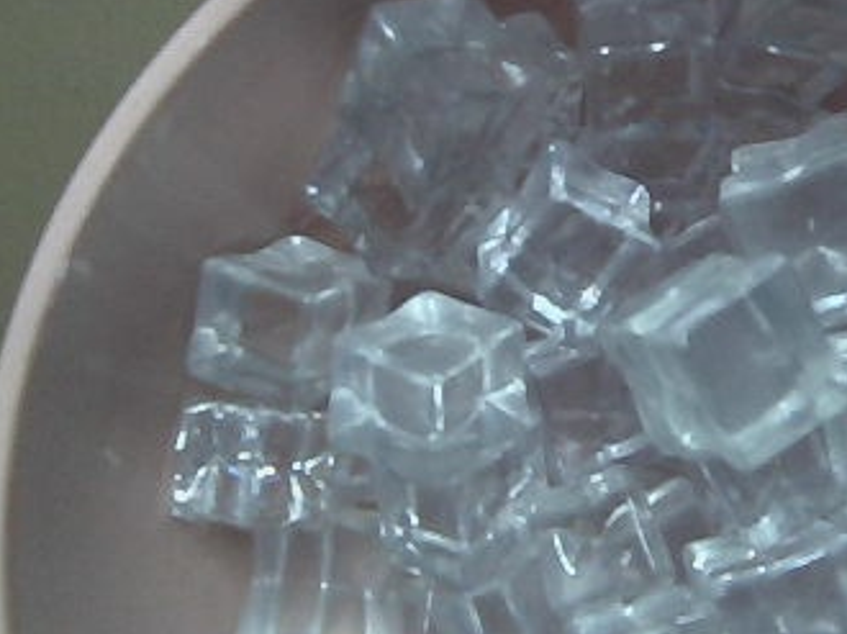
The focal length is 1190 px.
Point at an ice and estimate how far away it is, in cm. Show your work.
Pixel: (273, 304)
Endpoints: (267, 401), (305, 239)
Apparent size = √((305 − 267)² + (401 − 239)²) = 166 px
Real size ≈ 2.6 cm
Distance = focal length × real size ÷ apparent size = 1190 × 2.6 ÷ 166 = 18.6 cm
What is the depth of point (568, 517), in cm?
18.8
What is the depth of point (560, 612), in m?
0.184
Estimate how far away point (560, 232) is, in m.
0.185
